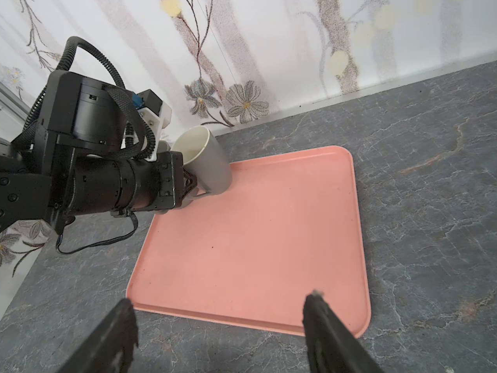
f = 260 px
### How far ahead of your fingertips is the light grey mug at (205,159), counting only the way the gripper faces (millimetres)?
Around 320 mm forward.

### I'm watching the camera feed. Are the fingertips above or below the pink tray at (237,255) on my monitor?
In the picture, the fingertips are below the pink tray at (237,255).

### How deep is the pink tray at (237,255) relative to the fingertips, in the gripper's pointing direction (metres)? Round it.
0.25 m forward.

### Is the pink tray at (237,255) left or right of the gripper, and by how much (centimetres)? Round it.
Best guess: 3 cm right.

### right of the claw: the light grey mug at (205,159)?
no

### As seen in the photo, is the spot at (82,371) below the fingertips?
Yes.

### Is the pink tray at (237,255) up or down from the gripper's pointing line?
In the tool frame, the vertical direction toward the pink tray at (237,255) is down.

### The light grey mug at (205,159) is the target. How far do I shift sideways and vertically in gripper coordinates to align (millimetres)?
The gripper should go 14 mm left and 99 mm down.

